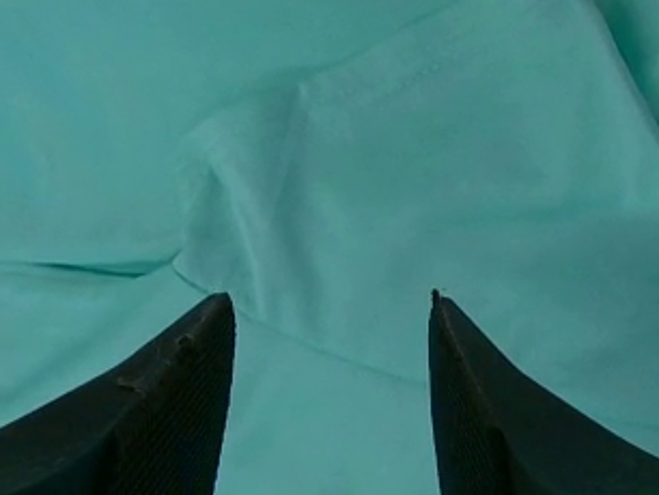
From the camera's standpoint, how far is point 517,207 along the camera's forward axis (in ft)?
0.805

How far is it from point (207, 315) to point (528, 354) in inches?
5.35

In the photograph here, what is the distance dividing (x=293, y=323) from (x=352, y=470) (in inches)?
2.02

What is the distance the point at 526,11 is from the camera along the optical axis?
23.8cm

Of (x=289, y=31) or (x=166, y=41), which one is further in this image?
(x=166, y=41)

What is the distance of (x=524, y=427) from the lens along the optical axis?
0.292 feet

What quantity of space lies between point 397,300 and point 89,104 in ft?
0.491

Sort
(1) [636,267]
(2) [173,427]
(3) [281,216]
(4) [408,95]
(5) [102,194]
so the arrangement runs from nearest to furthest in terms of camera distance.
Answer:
(2) [173,427] → (1) [636,267] → (4) [408,95] → (3) [281,216] → (5) [102,194]

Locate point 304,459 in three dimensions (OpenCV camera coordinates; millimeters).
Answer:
(-8, 71, 288)

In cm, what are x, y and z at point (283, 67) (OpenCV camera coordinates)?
(-1.5, -6.0, 28.2)

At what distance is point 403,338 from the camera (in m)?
0.265

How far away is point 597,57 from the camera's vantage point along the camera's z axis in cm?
22.7

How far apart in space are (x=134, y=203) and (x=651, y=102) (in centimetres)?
18.9

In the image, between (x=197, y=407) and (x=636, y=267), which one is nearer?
(x=197, y=407)

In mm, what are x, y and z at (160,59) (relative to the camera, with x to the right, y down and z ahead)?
(-62, -69, 309)

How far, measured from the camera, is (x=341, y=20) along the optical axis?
0.269 metres

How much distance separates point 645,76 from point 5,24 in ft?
0.850

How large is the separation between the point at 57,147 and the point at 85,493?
0.287m

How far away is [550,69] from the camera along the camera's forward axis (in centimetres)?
23.7

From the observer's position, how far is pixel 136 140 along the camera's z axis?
0.318m

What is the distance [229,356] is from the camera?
14.8cm

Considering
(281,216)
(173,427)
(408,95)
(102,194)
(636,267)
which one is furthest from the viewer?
(102,194)

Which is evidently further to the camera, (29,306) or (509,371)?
(29,306)
